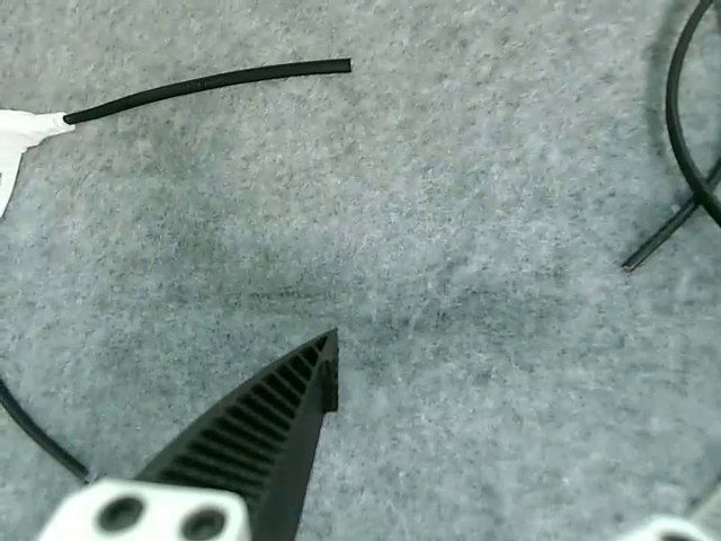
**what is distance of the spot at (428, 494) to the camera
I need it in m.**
0.160 metres

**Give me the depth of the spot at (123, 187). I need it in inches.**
8.7 inches

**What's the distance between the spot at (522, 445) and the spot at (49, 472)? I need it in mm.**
180 millimetres

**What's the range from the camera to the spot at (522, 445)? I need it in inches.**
6.1 inches

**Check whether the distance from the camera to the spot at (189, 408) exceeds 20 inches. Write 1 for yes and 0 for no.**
0

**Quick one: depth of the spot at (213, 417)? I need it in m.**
0.097 metres

